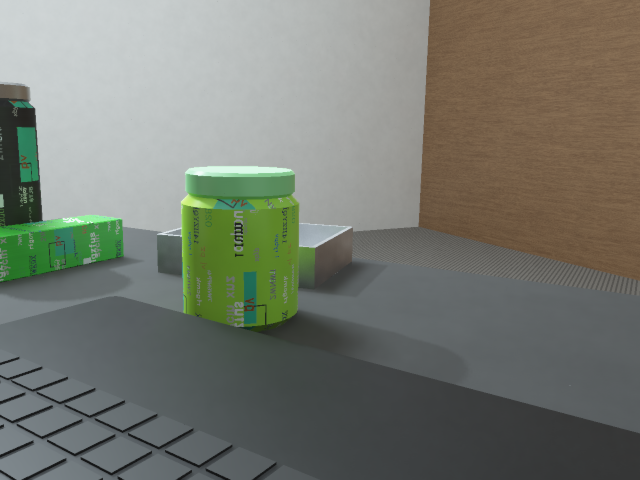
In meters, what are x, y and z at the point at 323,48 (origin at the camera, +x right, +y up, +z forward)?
(0.025, 1.341, 4.141)

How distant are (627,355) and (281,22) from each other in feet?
13.01

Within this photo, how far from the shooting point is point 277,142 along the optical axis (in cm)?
409.8

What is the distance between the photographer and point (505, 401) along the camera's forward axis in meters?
0.24

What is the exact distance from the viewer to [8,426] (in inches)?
8.43

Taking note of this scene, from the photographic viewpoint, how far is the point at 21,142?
501mm

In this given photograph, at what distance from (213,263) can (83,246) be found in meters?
0.23

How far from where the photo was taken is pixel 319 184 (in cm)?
431.0

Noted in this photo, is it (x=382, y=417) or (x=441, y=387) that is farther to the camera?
(x=441, y=387)

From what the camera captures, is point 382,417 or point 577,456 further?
point 382,417

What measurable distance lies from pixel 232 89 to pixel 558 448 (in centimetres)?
388.3

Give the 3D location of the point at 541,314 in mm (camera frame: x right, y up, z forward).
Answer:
(150, -50, 400)

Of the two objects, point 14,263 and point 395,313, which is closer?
point 395,313

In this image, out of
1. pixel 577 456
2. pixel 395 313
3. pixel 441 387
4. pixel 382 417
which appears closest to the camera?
pixel 577 456

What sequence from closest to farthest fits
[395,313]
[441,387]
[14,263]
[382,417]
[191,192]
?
[382,417]
[441,387]
[191,192]
[395,313]
[14,263]

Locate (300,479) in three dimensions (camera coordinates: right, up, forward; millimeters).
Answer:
(-6, -74, 184)

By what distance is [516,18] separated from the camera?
376.6 centimetres

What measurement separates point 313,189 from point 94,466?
412.7cm

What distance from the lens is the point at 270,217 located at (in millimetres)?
339

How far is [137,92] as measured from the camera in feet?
11.83

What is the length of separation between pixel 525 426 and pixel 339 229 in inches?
13.38

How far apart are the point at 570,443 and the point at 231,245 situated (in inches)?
7.87

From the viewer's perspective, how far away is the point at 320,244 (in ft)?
1.50
